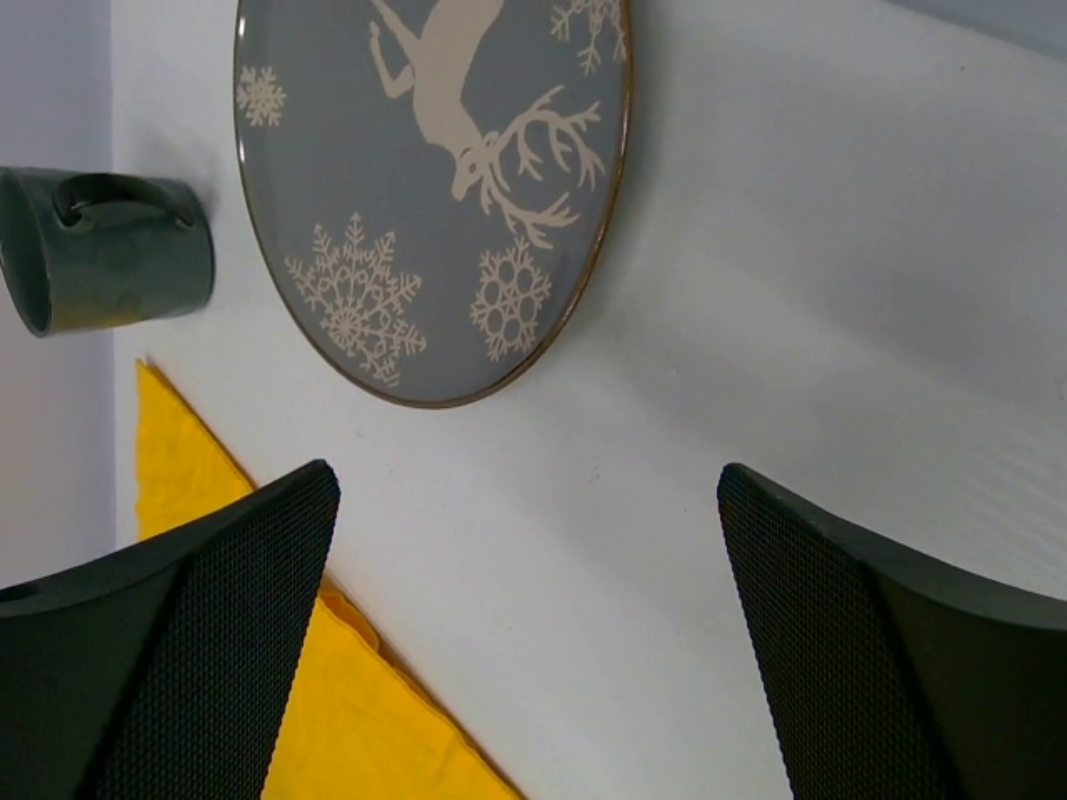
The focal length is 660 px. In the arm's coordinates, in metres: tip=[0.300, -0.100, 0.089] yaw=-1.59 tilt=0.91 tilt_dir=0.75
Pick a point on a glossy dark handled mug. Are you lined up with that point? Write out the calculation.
Glossy dark handled mug: pixel (102, 250)
Going straight down, the gripper lands at: (690, 408)
Error right in the picture ~ -0.300 m
Error up in the picture ~ 0.039 m
Picture right, in the arm's axes = (cos(yaw), sin(yaw)) = (cos(-1.59), sin(-1.59)) = (-0.019, -1.000)
Picture up, in the arm's axes = (-sin(yaw), cos(yaw)) = (1.000, -0.019)
Move = error right * picture right + error up * picture up = -0.300 * (-0.019, -1.000) + 0.039 * (1.000, -0.019) = (0.045, 0.299) m
Target = tip + move = (0.300, -0.100) + (0.045, 0.299) = (0.345, 0.199) m
Length of the move = sqrt(0.045**2 + 0.299**2) = 0.302 m
Lined up (within 0.02 m)? 0.302 >= 0.02, so no
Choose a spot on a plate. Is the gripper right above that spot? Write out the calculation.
Plate: pixel (430, 145)
Going straight down, the gripper lands at: (690, 408)
Error right in the picture ~ -0.106 m
Error up in the picture ~ 0.082 m
Picture right, in the arm's axes = (cos(yaw), sin(yaw)) = (cos(-1.59), sin(-1.59)) = (-0.019, -1.000)
Picture up, in the arm's axes = (-sin(yaw), cos(yaw)) = (1.000, -0.019)
Move = error right * picture right + error up * picture up = -0.106 * (-0.019, -1.000) + 0.082 * (1.000, -0.019) = (0.084, 0.104) m
Target = tip + move = (0.300, -0.100) + (0.084, 0.104) = (0.384, 0.004) m
Length of the move = sqrt(0.084**2 + 0.104**2) = 0.134 m
Lined up (within 0.02 m)? 0.134 >= 0.02, so no
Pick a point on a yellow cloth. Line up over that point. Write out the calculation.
Yellow cloth: pixel (364, 737)
Going straight down, the gripper lands at: (690, 408)
Error right in the picture ~ -0.185 m
Error up in the picture ~ -0.235 m
Picture right, in the arm's axes = (cos(yaw), sin(yaw)) = (cos(-1.59), sin(-1.59)) = (-0.019, -1.000)
Picture up, in the arm's axes = (-sin(yaw), cos(yaw)) = (1.000, -0.019)
Move = error right * picture right + error up * picture up = -0.185 * (-0.019, -1.000) + (-0.235) * (1.000, -0.019) = (-0.231, 0.189) m
Target = tip + move = (0.300, -0.100) + (-0.231, 0.189) = (0.069, 0.089) m
Length of the move = sqrt((-0.231)**2 + 0.189**2) = 0.298 m
Lined up before the move (within 0.02 m)? 0.298 >= 0.02, so no
